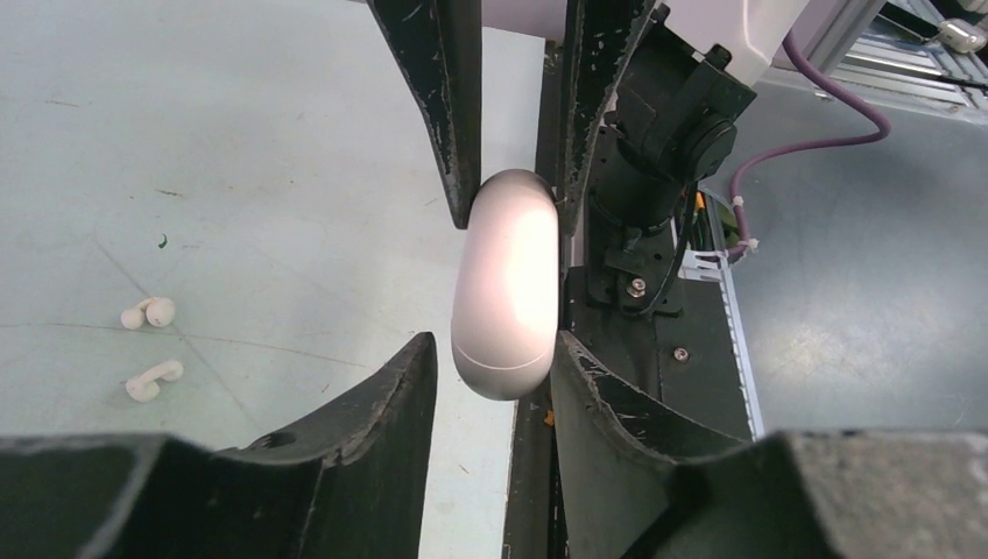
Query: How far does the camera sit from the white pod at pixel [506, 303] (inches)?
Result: 4 in
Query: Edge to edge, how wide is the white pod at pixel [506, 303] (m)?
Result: 0.02 m
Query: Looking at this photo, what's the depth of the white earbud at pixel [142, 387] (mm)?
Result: 269 mm
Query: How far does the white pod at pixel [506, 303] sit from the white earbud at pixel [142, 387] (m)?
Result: 0.26 m
